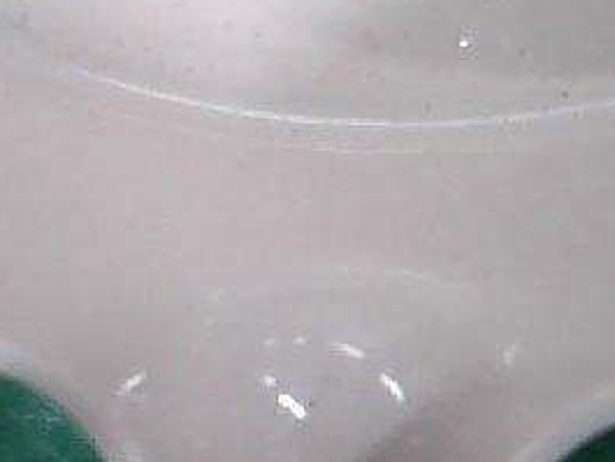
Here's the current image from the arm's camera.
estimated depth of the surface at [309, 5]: 14.9 cm
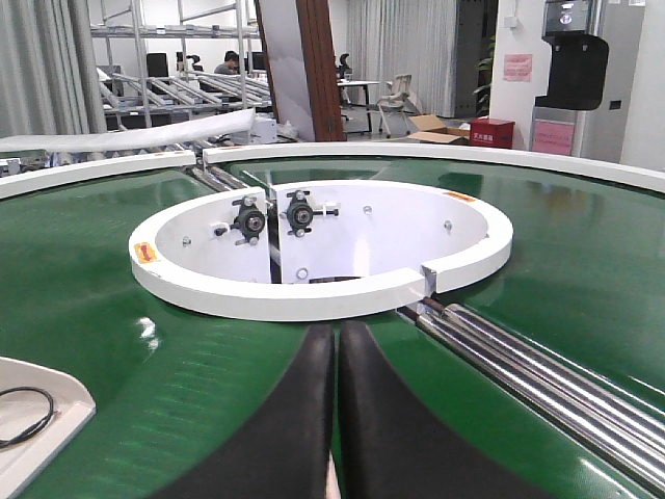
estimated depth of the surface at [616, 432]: 45.9 cm
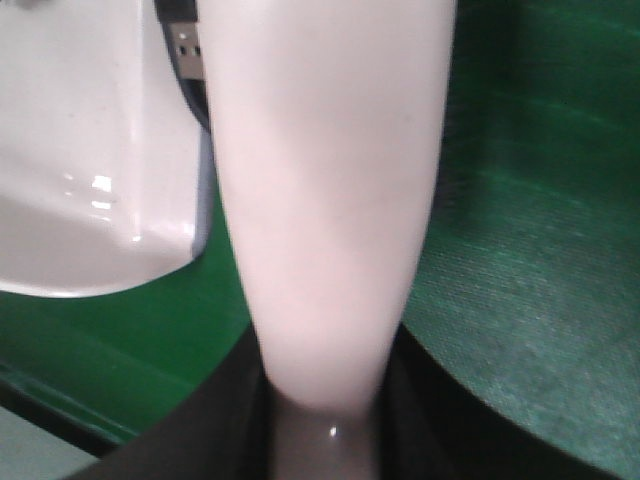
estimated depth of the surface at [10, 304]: 19.8 cm
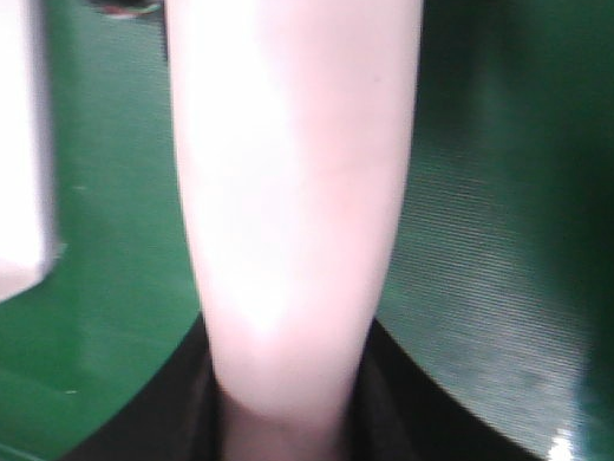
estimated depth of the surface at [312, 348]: 9.0 cm
